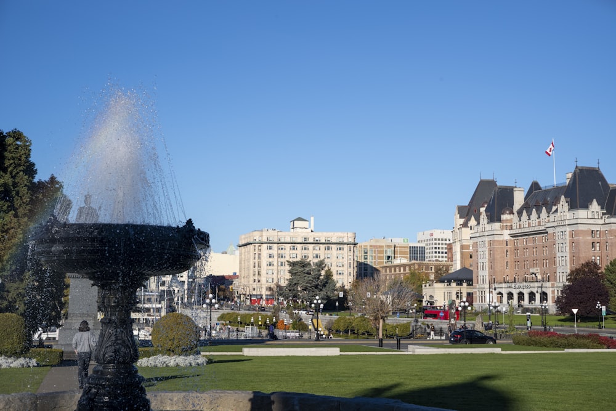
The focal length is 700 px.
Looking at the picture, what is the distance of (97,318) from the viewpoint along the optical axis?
2641 cm

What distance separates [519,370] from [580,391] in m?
6.06

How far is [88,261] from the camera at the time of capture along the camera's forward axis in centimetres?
955

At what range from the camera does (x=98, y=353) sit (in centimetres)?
966

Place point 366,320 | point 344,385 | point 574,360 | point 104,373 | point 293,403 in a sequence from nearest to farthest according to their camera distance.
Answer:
1. point 104,373
2. point 293,403
3. point 344,385
4. point 574,360
5. point 366,320

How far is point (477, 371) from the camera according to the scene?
845 inches

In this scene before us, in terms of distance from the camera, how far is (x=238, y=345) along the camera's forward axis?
37.1 metres

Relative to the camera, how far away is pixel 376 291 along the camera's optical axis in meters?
75.6

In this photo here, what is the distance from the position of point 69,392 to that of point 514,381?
11.7 metres

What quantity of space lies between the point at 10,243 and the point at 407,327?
33.6 m

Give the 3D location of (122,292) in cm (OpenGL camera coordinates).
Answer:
(-263, -124, -998)

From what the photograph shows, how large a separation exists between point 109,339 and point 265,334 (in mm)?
49815

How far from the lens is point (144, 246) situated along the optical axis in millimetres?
9508

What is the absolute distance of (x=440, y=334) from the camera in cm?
5709

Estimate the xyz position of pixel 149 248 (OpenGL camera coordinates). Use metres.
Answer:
(-2.16, -0.58, -9.55)

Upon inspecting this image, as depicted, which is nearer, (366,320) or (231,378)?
(231,378)

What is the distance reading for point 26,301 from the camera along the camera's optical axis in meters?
35.0

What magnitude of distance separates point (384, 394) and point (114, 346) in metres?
7.60

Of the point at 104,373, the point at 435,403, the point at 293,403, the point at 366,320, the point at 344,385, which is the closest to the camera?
the point at 104,373

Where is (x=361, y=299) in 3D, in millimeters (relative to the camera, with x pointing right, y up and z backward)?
(5860, -10180, -76250)

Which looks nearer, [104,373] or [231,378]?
[104,373]

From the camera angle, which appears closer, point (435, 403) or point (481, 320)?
point (435, 403)

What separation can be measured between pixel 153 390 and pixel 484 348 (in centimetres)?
2156
